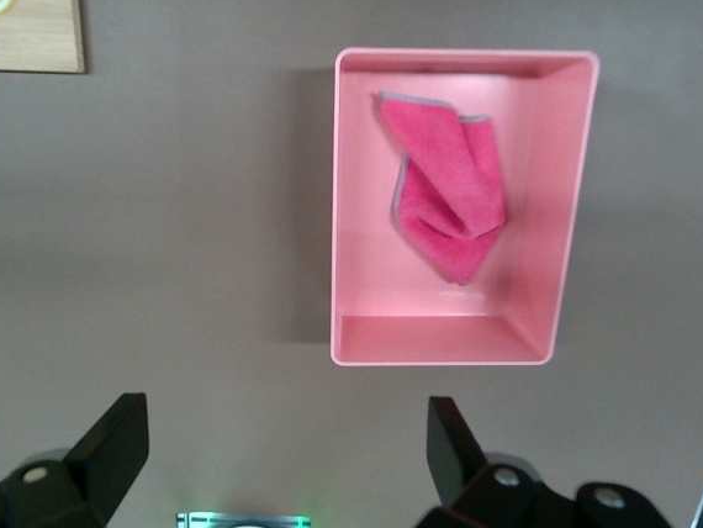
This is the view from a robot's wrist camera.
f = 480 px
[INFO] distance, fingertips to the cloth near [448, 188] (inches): 16.0
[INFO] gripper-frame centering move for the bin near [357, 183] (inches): 2.1 right, 2.9 up
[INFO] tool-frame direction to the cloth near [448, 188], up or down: up
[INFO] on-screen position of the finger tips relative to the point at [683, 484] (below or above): above
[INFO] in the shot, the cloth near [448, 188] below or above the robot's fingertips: above
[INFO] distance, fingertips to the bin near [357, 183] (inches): 16.5
